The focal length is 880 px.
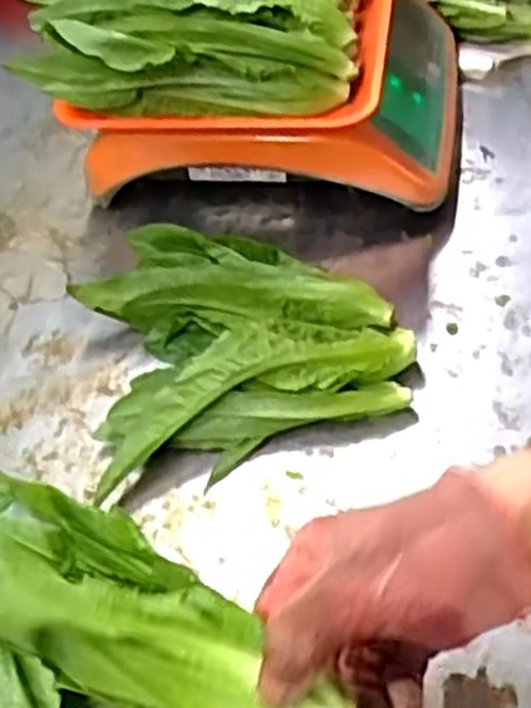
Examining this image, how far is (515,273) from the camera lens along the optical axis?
2.037 feet

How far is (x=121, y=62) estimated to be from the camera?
1.842 ft

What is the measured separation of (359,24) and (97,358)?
315 millimetres

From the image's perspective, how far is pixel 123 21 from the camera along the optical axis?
0.57 meters

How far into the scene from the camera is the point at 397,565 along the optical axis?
33.7 centimetres

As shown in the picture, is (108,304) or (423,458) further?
(108,304)

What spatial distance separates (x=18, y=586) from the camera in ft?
1.50

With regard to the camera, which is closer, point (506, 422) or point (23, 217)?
point (506, 422)

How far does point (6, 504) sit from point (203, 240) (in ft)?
0.71

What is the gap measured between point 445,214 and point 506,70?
0.586ft

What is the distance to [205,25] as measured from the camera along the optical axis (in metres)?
0.56

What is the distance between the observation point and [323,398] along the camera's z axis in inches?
22.09

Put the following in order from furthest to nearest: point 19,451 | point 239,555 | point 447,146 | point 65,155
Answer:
1. point 65,155
2. point 447,146
3. point 19,451
4. point 239,555

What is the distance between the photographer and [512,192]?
2.174ft

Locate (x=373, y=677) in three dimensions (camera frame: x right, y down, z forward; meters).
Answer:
(0.047, 0.137, 0.394)

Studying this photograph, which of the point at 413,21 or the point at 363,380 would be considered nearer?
the point at 363,380

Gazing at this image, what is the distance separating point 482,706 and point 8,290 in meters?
0.44

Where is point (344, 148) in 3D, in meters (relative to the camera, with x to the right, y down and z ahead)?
(0.057, -0.148, 0.620)

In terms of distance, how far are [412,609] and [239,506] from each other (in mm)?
224

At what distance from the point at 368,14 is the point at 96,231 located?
27.6 cm

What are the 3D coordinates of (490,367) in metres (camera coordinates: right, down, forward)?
(0.150, 0.008, 0.583)

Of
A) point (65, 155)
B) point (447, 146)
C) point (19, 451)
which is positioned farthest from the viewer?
point (65, 155)

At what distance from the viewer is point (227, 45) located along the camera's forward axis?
55.7 cm
